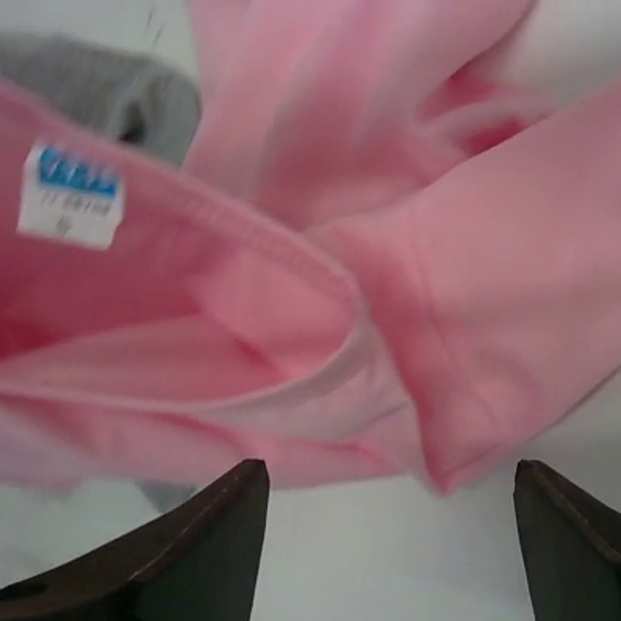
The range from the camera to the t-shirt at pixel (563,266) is 23 centimetres.
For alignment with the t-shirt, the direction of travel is right.
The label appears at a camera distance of 17 centimetres.
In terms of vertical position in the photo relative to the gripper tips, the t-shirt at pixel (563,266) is further up.
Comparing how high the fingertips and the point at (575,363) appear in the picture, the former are lower.
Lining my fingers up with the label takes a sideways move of 9 centimetres left.
